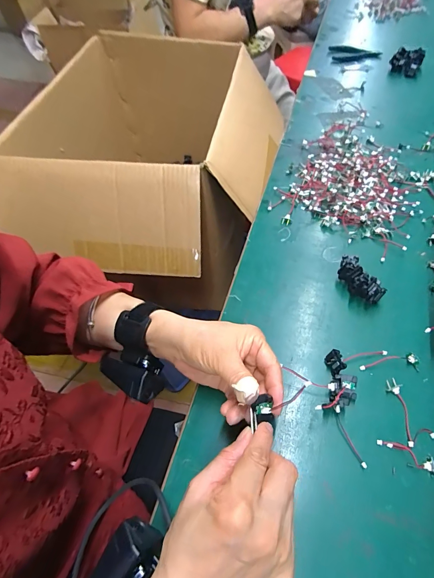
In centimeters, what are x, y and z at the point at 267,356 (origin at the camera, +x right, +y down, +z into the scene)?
(4.7, 6.3, 27.3)

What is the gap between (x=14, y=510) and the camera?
0.703 feet

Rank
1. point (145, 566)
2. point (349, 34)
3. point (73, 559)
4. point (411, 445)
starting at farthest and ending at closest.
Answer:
point (349, 34) > point (73, 559) > point (411, 445) > point (145, 566)

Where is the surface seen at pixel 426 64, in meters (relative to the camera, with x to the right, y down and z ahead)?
(0.471, -0.489, 0.738)

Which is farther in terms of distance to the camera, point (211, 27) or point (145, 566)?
point (211, 27)

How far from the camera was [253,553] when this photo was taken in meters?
0.157

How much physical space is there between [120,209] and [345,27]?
2.668 feet

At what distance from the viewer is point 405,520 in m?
0.216

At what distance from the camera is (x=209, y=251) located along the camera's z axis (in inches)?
27.25

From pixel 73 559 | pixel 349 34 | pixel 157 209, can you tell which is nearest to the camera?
pixel 73 559

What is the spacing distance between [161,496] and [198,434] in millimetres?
61

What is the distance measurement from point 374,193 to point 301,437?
0.369 meters

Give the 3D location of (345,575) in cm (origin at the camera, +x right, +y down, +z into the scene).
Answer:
(10.0, 22.5, 20.3)

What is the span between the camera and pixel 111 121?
1051mm

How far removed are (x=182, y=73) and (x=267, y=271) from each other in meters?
0.737

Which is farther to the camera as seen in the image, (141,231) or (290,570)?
(141,231)

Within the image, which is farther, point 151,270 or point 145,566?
point 151,270

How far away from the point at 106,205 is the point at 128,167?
7.1cm

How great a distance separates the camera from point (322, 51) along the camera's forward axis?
81.7 cm

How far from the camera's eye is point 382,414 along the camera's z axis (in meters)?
0.274

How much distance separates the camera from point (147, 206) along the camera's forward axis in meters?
0.564

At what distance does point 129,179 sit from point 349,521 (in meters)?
0.551

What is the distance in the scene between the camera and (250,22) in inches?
36.39
